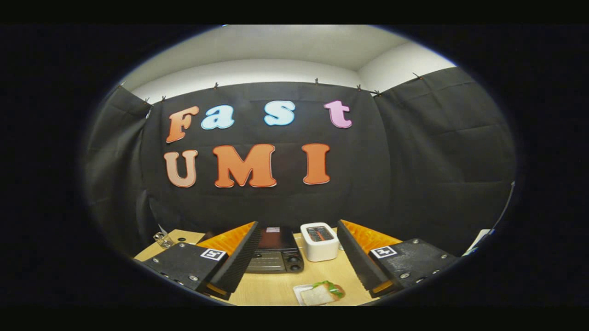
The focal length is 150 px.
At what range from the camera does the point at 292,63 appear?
1017 mm

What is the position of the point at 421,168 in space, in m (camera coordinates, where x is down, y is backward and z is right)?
(-0.020, -0.731, 0.792)

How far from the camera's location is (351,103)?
94.5 centimetres

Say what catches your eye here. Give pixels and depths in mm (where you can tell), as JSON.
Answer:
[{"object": "black toaster oven", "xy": [274, 254], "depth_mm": 393}, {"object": "wooden table", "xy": [271, 288]}, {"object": "small white plate", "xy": [297, 292]}, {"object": "white pop-up toaster", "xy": [319, 241], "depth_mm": 508}, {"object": "small metal clamp", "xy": [162, 239]}]

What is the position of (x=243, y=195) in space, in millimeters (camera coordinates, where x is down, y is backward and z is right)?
(159, -837, -324)

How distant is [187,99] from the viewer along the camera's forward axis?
0.77m

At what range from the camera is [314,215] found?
896 mm

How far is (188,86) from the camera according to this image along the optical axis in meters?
0.86

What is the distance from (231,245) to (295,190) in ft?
2.59

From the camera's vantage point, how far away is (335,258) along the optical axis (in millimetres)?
554

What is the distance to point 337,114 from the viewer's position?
92.2 centimetres

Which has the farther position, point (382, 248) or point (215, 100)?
point (215, 100)

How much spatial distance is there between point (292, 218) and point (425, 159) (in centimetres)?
95.3

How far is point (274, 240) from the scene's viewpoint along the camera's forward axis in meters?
0.48

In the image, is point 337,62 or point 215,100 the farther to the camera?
point 337,62

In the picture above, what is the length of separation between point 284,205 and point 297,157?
1.108 ft

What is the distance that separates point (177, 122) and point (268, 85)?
2.364ft

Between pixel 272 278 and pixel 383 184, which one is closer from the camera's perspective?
pixel 272 278
